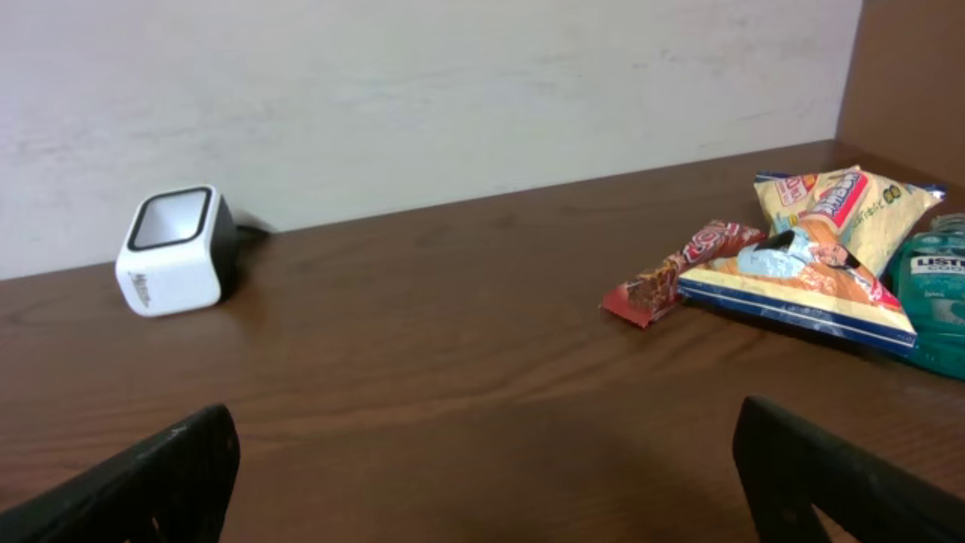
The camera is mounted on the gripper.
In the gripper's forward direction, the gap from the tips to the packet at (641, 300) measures 253 mm.
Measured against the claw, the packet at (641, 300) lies right.
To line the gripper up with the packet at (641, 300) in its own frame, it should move 121 mm to the right and 102 mm down.
